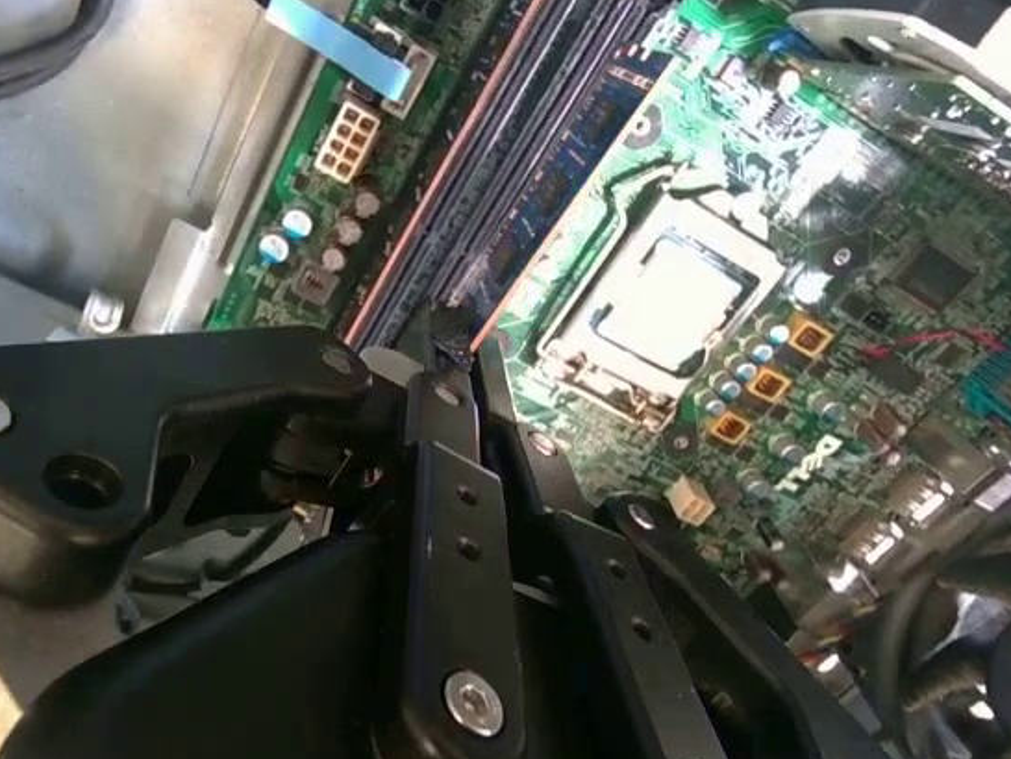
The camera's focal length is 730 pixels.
**Tell me which of the blue drive clip and the processor socket is more distant from the lens. Reply in plain English.**
From the camera's viewpoint, the farther of the blue drive clip and the processor socket is the processor socket.

**The processor socket — real length in cm? Reply in plain English.**
Based on the photo, the length of the processor socket is estimated at 6.6 cm.

**In the actual world, the processor socket near (686, 276) is how far from the blue drive clip near (289, 15) in cm? Reply in plain English.**
Measured point to point, the processor socket near (686, 276) and the blue drive clip near (289, 15) are 12.8 cm apart.

